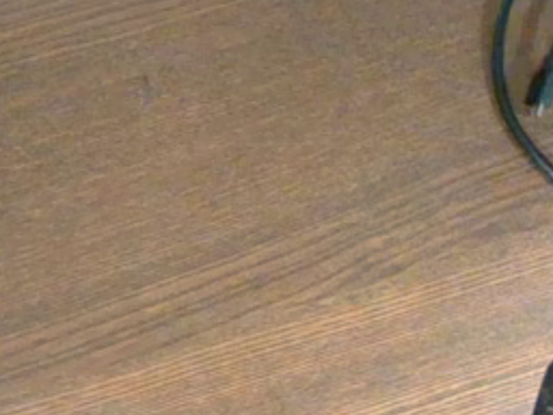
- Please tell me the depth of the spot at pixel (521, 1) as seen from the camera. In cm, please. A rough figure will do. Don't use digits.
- Thirty-nine centimetres
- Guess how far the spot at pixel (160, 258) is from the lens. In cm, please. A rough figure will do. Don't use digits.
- Thirty-seven centimetres
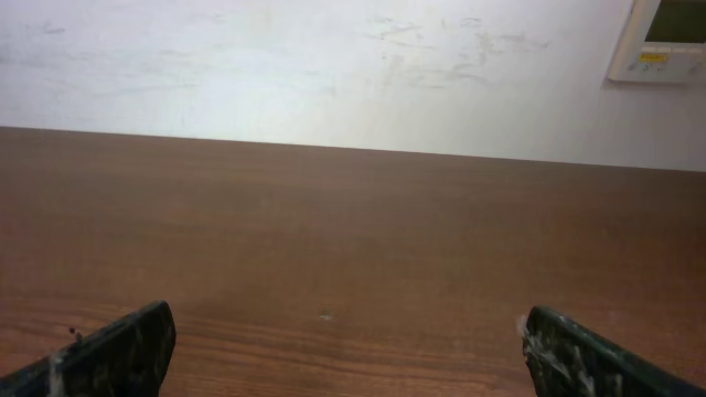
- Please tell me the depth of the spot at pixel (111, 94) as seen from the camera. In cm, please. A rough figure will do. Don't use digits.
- Sixty-two centimetres
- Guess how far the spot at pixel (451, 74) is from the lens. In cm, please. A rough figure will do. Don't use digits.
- Fifty-five centimetres
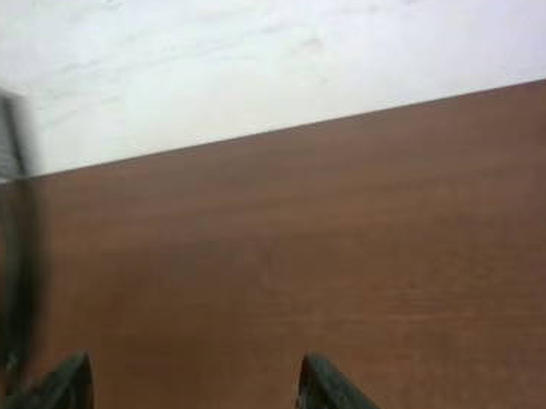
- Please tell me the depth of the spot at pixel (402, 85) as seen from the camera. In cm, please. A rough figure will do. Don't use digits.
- Fifty-two centimetres
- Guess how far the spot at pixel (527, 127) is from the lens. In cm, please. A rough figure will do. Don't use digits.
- Forty-seven centimetres
